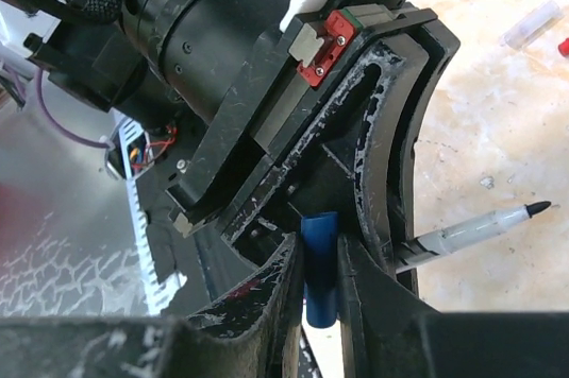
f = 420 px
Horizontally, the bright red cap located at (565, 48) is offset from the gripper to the right.
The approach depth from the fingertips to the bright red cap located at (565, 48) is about 17.2 cm.
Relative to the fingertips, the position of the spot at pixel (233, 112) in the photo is higher.
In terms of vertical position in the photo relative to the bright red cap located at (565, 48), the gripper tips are further down.
